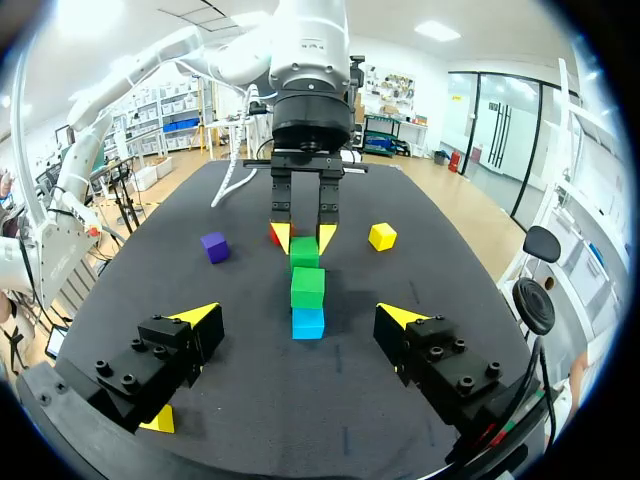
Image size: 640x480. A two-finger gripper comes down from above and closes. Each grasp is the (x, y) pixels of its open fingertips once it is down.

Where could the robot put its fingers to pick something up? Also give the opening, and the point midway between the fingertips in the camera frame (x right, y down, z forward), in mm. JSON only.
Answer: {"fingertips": [[362, 244], [397, 237]], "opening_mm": 72, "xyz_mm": [121, 13, 328]}

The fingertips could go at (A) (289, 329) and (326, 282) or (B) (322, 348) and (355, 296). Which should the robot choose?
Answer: A

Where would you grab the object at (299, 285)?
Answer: [[280, 305], [332, 306]]

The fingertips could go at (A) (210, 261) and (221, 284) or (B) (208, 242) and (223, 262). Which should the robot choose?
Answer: B

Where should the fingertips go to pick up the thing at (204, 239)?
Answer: [[200, 257], [231, 244]]

